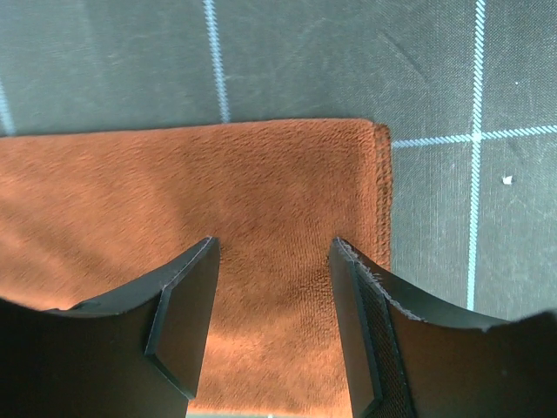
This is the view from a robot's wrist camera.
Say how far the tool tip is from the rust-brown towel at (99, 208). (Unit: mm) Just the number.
84
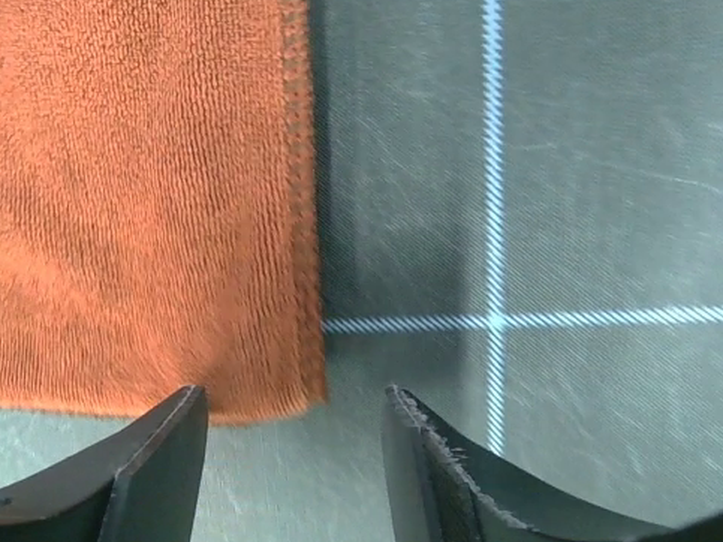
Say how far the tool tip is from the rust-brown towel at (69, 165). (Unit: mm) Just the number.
85
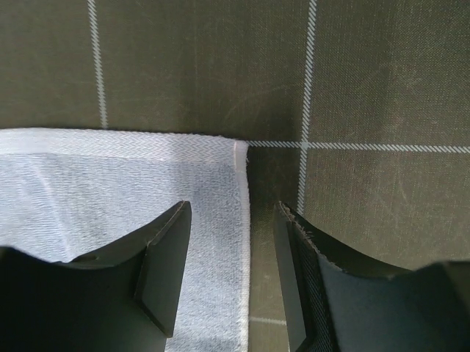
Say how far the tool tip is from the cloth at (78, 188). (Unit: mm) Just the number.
95
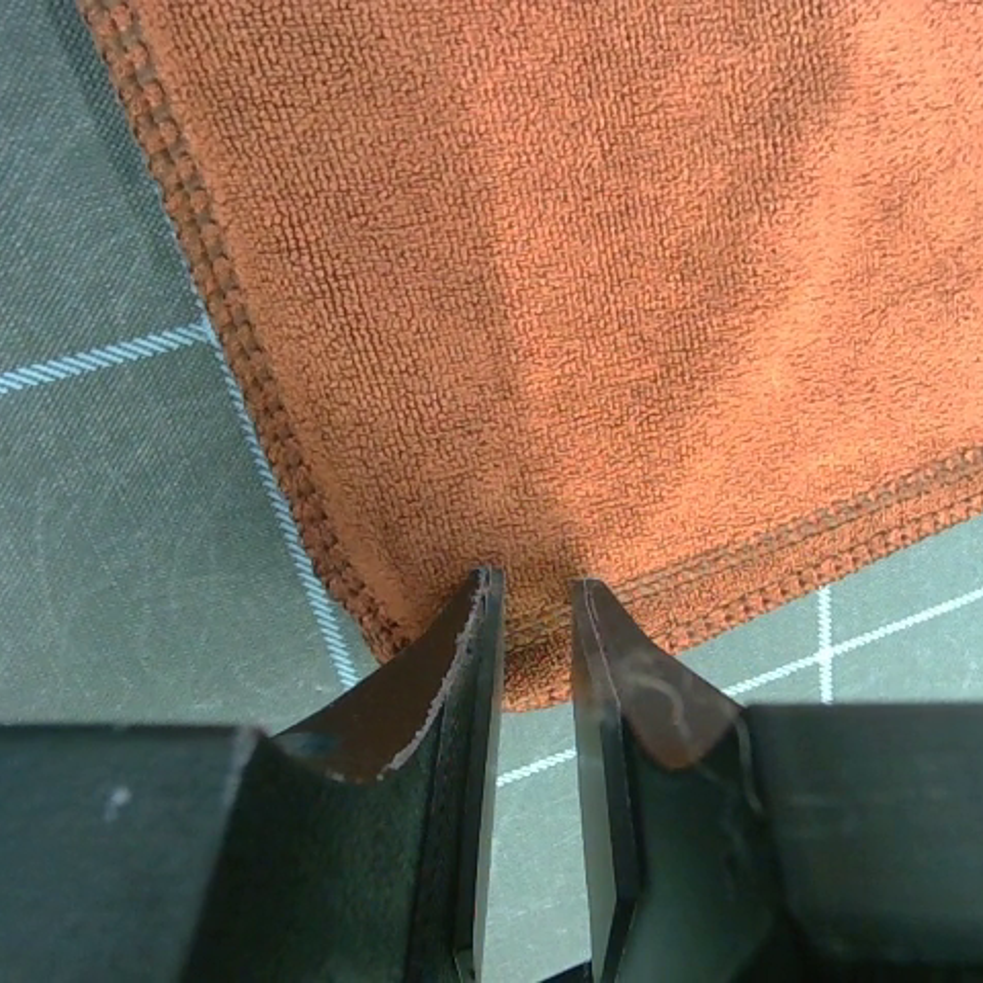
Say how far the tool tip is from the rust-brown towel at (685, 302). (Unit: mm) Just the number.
59
